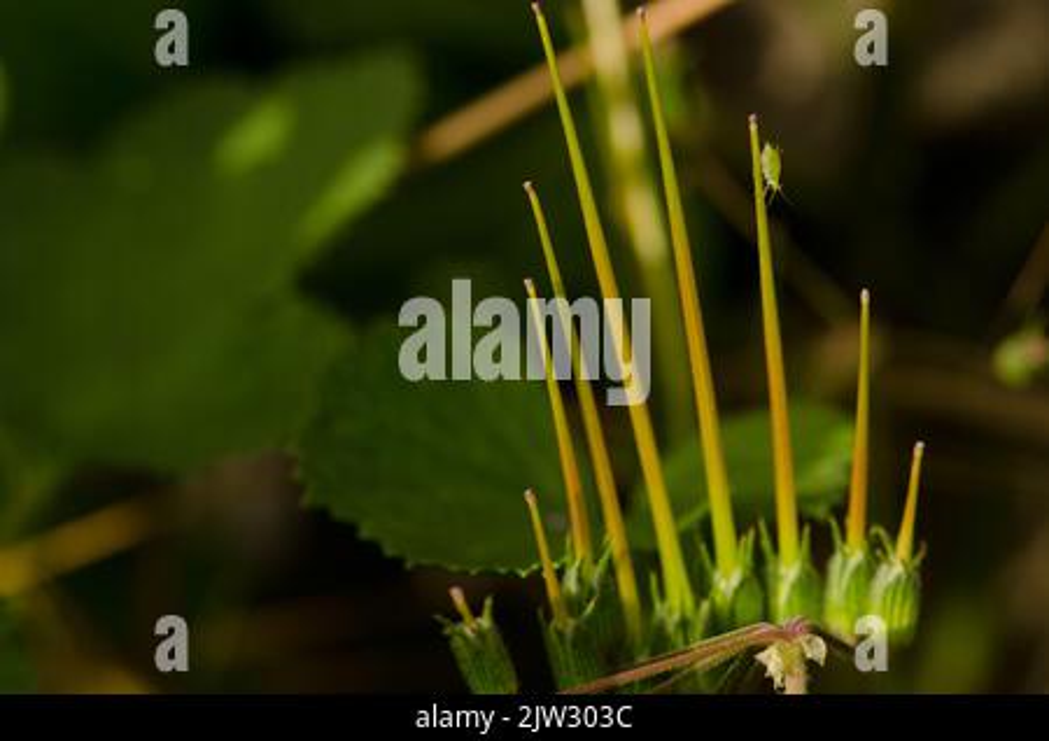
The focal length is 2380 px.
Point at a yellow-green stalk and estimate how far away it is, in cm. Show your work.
Location: (695, 334)
Opposite edges: (644, 12), (728, 576)
Span in pixels = √((728 - 644)² + (576 - 12)²) = 570 px
Actual span ≈ 3.6 cm
Depth = focal length · actual span / span in pixels = 2380 · 3.6 / 570 = 15.0 cm
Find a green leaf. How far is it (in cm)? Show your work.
Location: (432, 462)
Opposite edges: (318, 411), (562, 518)
Span in pixels = √((562 - 318)² + (518 - 411)²) = 266 px
Actual span ≈ 2.0 cm
Depth = focal length · actual span / span in pixels = 2380 · 2.0 / 266 = 17.9 cm
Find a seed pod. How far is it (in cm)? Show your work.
Location: (900, 569)
Opposite edges: (891, 641), (917, 443)
Span in pixels = √((917 - 891)² + (641 - 443)²) = 200 px
Actual span ≈ 1.3 cm
Depth = focal length · actual span / span in pixels = 2380 · 1.3 / 200 = 15.5 cm
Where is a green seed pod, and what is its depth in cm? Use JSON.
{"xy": [588, 625], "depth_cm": 15.3}
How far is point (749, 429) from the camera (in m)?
0.188
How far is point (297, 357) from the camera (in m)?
0.201
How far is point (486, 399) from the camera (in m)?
0.184
